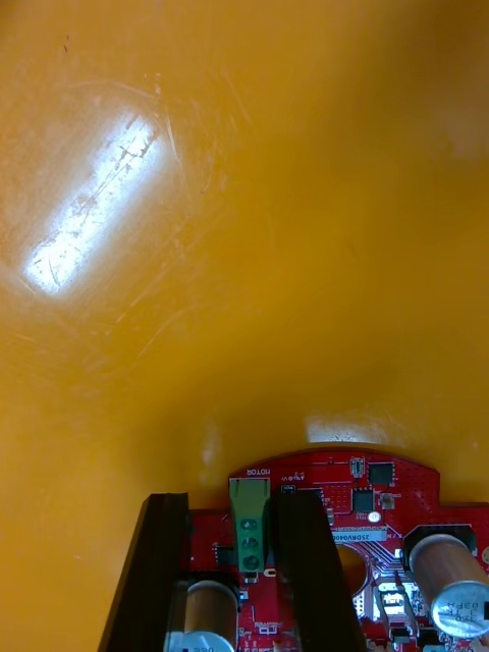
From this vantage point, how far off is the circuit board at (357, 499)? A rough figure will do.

The camera is 10 cm from the circuit board at (357, 499).

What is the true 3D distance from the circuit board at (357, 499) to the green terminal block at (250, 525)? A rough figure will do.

Looks like 3 cm.

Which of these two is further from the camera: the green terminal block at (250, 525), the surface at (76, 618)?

The surface at (76, 618), I'd say.

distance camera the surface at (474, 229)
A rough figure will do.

8 cm from the camera.

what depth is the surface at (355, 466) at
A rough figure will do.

10 cm from the camera.

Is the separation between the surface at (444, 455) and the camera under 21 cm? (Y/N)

Y

